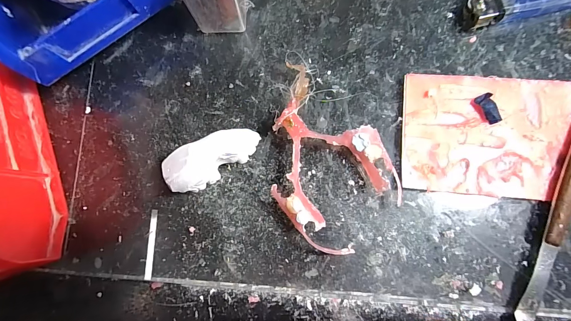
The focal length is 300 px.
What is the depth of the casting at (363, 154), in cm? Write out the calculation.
Edge pixels: (304, 65), (304, 238)
Physical size ≈ 10.9 cm
Apparent size = 238 - 65 = 173 px
Distance = focal length · physical size / apparent size = 300 · 10.9 / 173 = 18.9 cm
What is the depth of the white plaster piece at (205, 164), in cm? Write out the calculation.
Edge pixels: (167, 186), (259, 133)
Physical size ≈ 6.7 cm
Apparent size = √((259 - 167)² + (186 - 133)²) = 106 px
Distance = focal length · physical size / apparent size = 300 · 6.7 / 106 = 19.0 cm
